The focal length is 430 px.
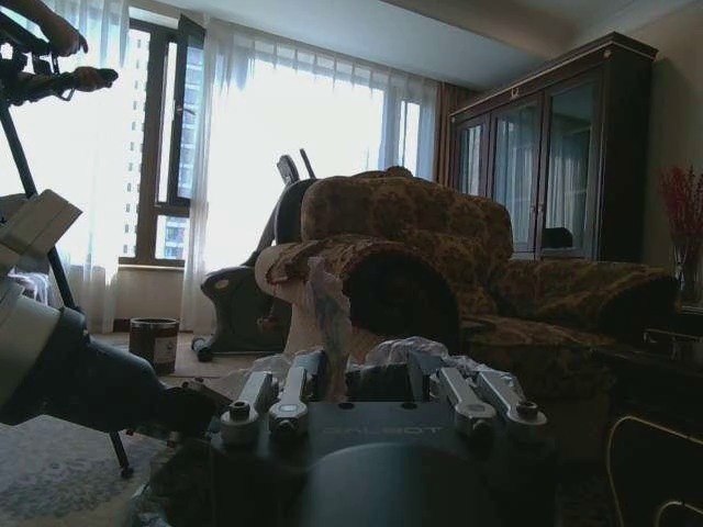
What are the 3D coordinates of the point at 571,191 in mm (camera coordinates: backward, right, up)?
(-2766, 1468, 489)

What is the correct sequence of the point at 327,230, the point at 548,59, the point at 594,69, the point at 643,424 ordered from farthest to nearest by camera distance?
1. the point at 548,59
2. the point at 594,69
3. the point at 327,230
4. the point at 643,424

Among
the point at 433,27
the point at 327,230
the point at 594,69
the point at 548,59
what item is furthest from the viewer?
the point at 548,59

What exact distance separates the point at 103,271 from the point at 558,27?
3767mm

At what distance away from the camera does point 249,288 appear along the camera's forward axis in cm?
258.4

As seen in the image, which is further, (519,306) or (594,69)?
(594,69)

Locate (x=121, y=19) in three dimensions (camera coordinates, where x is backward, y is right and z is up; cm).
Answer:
(-284.1, -149.5, 165.7)

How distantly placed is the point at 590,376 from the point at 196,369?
178.7cm

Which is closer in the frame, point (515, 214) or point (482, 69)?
point (515, 214)

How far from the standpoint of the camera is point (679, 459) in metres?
0.58

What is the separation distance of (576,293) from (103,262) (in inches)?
115.21

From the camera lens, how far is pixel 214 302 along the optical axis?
2.54 m

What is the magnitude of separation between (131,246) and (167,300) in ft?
1.58

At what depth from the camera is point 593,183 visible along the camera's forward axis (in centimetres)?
257.5

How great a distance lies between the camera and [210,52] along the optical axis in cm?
313.8

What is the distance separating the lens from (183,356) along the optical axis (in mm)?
2504

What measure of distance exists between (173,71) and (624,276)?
3160 millimetres

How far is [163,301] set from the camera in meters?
3.30

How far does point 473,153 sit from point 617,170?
126.0cm

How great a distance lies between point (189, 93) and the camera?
3.16 m

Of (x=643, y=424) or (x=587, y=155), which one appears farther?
(x=587, y=155)

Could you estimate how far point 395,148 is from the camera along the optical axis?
3.86 metres

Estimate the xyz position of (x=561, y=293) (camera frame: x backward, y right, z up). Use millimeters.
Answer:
(-1488, 754, -94)
